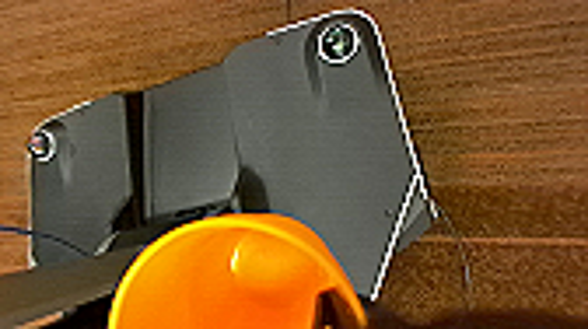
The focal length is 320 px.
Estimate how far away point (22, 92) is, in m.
0.988
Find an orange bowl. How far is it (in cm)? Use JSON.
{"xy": [232, 285], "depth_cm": 15.6}
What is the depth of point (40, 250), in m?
0.554
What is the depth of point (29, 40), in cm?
97.5
